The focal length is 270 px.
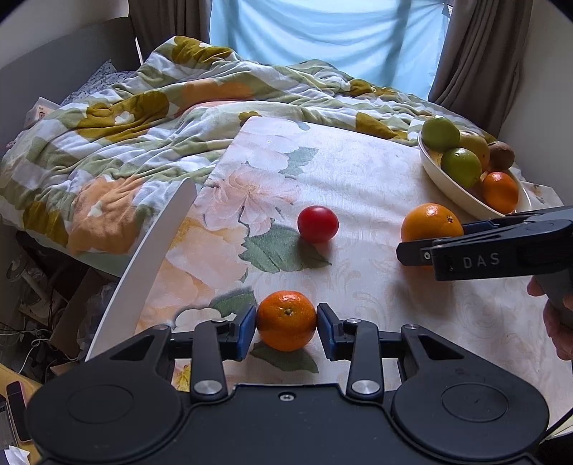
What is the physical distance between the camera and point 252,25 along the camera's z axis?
3.394 feet

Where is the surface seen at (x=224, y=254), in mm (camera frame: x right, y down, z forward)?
(-47, 3, 197)

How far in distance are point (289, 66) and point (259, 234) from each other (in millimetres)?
1125

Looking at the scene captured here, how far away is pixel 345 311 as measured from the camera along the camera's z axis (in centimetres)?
17.7

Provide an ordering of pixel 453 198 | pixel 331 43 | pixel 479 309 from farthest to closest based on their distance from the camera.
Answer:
pixel 331 43, pixel 453 198, pixel 479 309

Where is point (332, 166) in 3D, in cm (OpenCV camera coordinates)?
(5.0, -9.1, 27.7)

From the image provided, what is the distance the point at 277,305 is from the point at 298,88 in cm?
84.7

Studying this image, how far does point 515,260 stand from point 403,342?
0.08 m

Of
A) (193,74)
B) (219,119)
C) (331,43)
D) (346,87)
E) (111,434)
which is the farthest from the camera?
(331,43)

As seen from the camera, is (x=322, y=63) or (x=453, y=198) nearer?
(x=453, y=198)

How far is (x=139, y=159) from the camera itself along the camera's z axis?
56.0 cm

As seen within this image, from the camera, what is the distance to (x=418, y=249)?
17.3 cm

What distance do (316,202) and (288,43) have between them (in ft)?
4.48

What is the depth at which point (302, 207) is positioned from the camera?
0.23 metres

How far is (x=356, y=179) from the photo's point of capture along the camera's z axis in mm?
266

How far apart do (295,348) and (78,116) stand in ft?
2.76

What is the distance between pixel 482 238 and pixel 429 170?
17.7 cm

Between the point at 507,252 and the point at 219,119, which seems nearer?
the point at 507,252

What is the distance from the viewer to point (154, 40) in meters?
0.94

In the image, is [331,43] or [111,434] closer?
[111,434]

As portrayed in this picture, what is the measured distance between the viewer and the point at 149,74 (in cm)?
71.1

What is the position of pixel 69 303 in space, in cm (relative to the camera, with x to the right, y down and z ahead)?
(-67.6, 16.3, 61.4)

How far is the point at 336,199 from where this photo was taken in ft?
0.80
